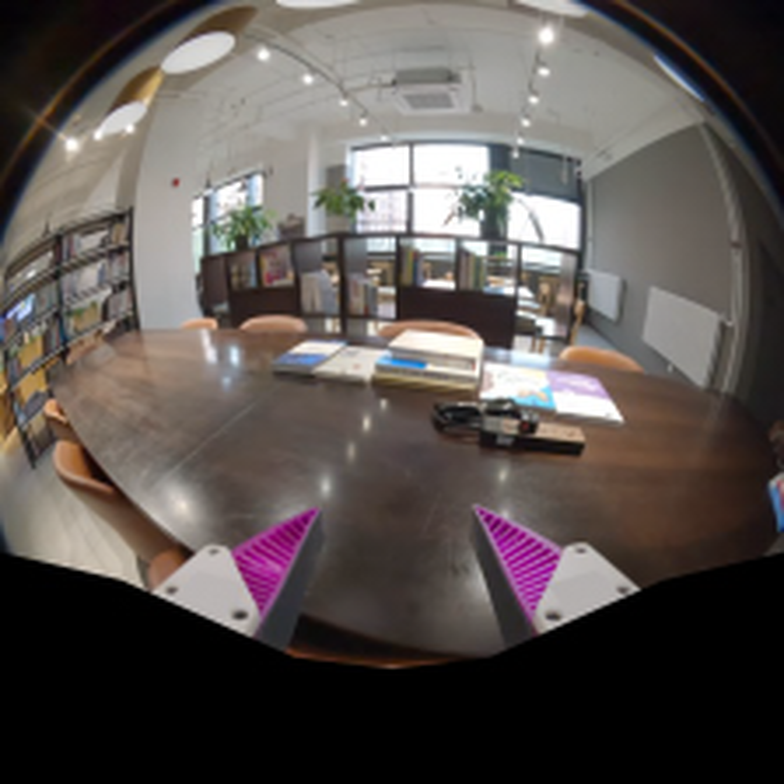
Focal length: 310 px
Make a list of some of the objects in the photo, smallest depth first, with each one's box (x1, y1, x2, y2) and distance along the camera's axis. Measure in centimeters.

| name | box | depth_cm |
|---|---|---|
| purple and white book | [550, 371, 623, 424] | 70.2 |
| thick white book | [388, 329, 483, 371] | 76.6 |
| thick white book | [315, 346, 385, 382] | 90.5 |
| blue and white book | [273, 340, 346, 374] | 93.5 |
| orange chair | [560, 346, 644, 374] | 103.5 |
| orange chair | [378, 318, 480, 340] | 124.3 |
| orange chair | [242, 315, 308, 332] | 142.9 |
| green potted plant | [444, 172, 522, 238] | 157.6 |
| green potted plant | [312, 178, 374, 224] | 199.4 |
| green potted plant | [210, 206, 276, 252] | 213.9 |

